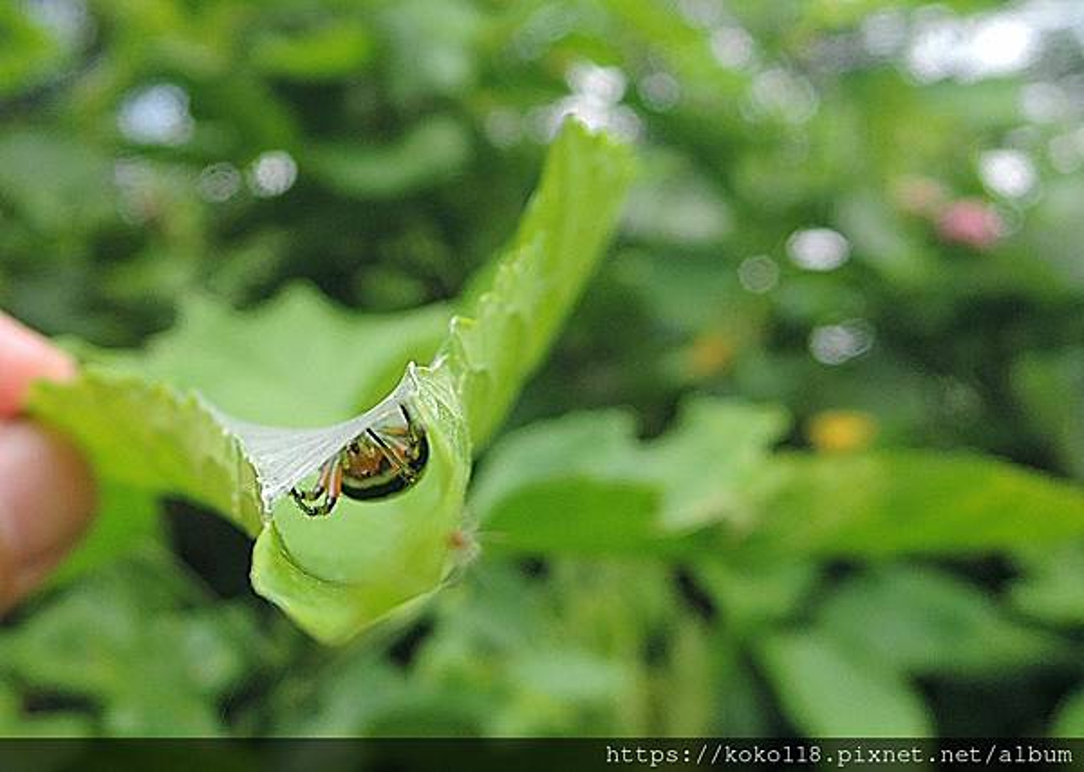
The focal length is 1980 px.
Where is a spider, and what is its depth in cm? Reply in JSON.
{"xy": [369, 467], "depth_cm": 17.2}
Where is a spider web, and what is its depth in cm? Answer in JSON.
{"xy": [304, 443], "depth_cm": 18.4}
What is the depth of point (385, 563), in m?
0.17
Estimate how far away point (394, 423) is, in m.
0.17
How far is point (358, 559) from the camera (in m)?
0.18
